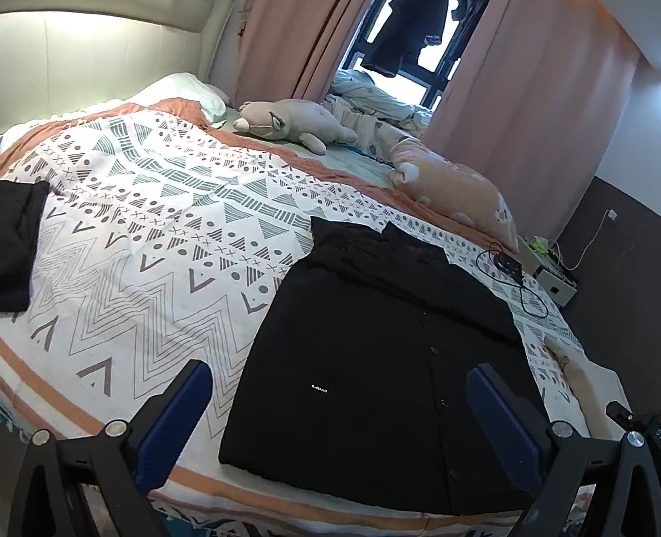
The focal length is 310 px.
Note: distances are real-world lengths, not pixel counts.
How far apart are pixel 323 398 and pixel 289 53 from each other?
1.69 m

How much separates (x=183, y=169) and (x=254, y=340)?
0.55 m

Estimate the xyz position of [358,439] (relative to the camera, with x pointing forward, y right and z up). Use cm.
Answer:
(27.1, 2.7, -16.8)

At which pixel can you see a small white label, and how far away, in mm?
(319, 389), 308 mm

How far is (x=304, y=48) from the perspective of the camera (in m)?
1.34

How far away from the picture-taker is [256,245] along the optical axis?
533mm

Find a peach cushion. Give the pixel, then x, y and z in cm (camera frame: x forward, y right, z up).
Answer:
(458, 192), at (116.0, 52.1, 31.2)

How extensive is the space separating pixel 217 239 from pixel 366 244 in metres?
0.29

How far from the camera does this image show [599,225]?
1454mm

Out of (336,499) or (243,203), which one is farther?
(243,203)

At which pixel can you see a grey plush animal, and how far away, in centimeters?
(288, 124), 116.9 centimeters

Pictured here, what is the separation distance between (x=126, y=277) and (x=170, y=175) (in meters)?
0.39

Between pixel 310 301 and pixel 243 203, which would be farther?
pixel 243 203

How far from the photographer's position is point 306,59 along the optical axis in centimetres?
137.1

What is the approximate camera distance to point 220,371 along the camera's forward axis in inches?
11.58

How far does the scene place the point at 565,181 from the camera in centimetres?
156.3

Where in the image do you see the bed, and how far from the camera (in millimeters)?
(148, 257), 379 millimeters

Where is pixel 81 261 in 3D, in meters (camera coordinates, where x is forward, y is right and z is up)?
(0.313, -0.330, 0.012)

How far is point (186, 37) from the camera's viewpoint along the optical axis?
3.525ft

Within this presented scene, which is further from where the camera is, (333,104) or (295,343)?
(333,104)

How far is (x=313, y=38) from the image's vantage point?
4.275 feet
